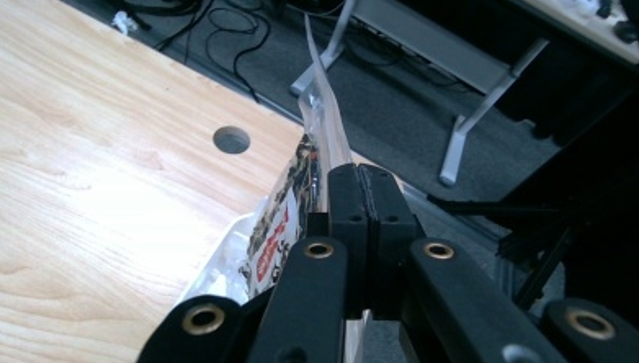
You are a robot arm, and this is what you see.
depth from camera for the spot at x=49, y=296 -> Around 32.4 centimetres.
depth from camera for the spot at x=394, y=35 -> Around 150.2 centimetres.
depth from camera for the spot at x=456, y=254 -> Around 7.2 centimetres.
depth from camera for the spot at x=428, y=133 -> Around 159.7 centimetres.
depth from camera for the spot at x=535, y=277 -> Around 109.7 centimetres.
